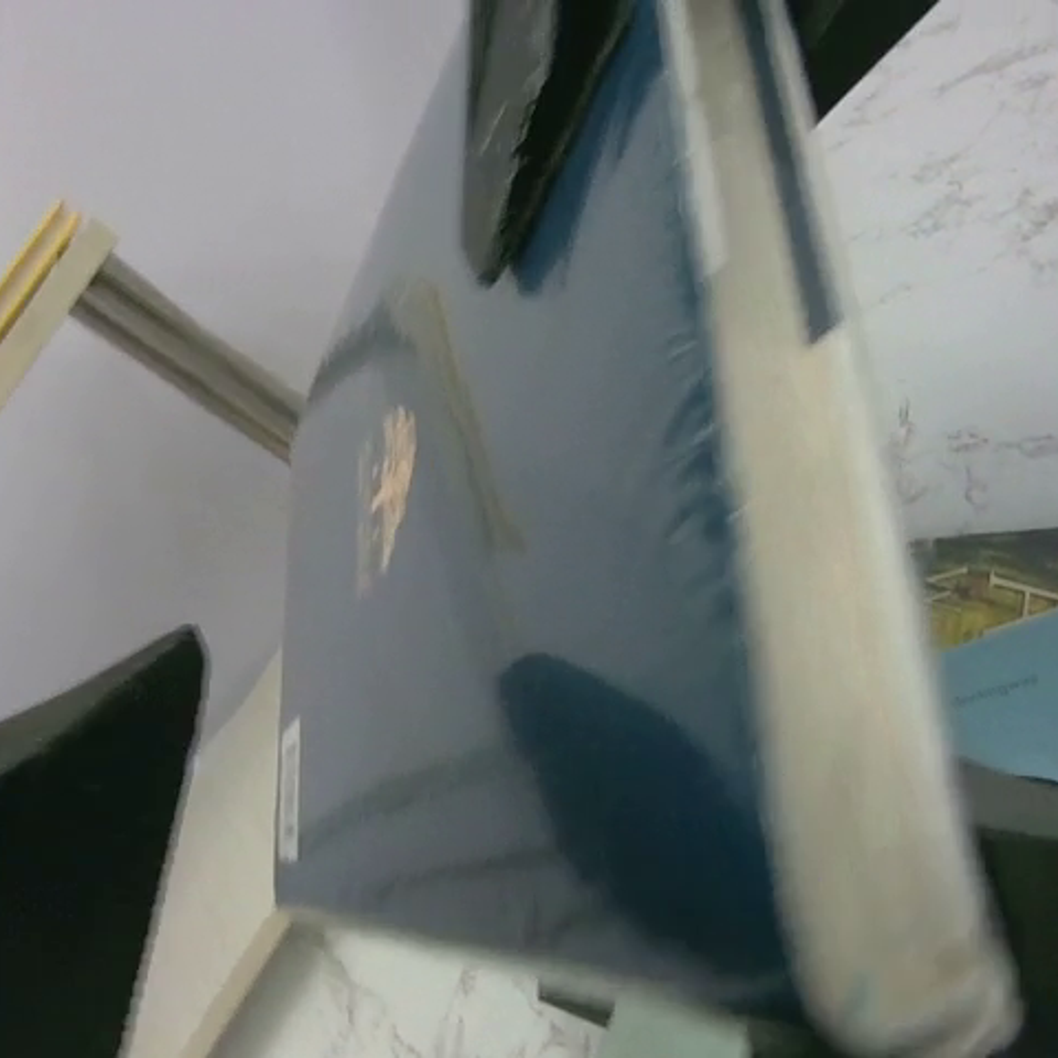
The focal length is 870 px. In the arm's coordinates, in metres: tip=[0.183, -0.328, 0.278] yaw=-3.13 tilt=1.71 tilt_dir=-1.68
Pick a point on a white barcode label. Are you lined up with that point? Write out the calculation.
White barcode label: at (289, 805)
Spot straight below the gripper: (432, 639)
Error right in the picture ≈ -0.084 m
Error up in the picture ≈ 0.020 m (measured in the arm's xy plane; from this camera angle, the point appears below the landing spot)
Picture right, in the arm's axes = (cos(yaw), sin(yaw)) = (cos(-3.13), sin(-3.13)) = (-1.000, -0.012)
Picture up, in the arm's axes = (-sin(yaw), cos(yaw)) = (0.012, -1.000)
Move = error right * picture right + error up * picture up = -0.084 * (-1.000, -0.012) + 0.020 * (0.012, -1.000) = (0.084, -0.019) m
Target = tip + move = (0.183, -0.328) + (0.084, -0.019) = (0.267, -0.347) m
Length of the move = sqrt(0.084^2 + (-0.019)^2) = 0.086 m
Lined up (within 0.02 m)? 0.086 >= 0.02, so no
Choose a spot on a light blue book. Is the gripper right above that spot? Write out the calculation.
Light blue book: at (1039, 693)
Spot straight below the gripper: (432, 639)
Error right in the picture ≈ 0.066 m
Error up in the picture ≈ 0.069 m (measured in the arm's xy plane; from this camera angle, the point appears below the landing spot)
Picture right, in the arm's axes = (cos(yaw), sin(yaw)) = (cos(-3.13), sin(-3.13)) = (-1.000, -0.012)
Picture up, in the arm's axes = (-sin(yaw), cos(yaw)) = (0.012, -1.000)
Move = error right * picture right + error up * picture up = 0.066 * (-1.000, -0.012) + 0.069 * (0.012, -1.000) = (-0.065, -0.070) m
Target = tip + move = (0.183, -0.328) + (-0.065, -0.070) = (0.118, -0.398) m
Length of the move = sqrt((-0.065)^2 + (-0.070)^2) = 0.096 m
Lined up (within 0.02 m)? 0.096 >= 0.02, so no
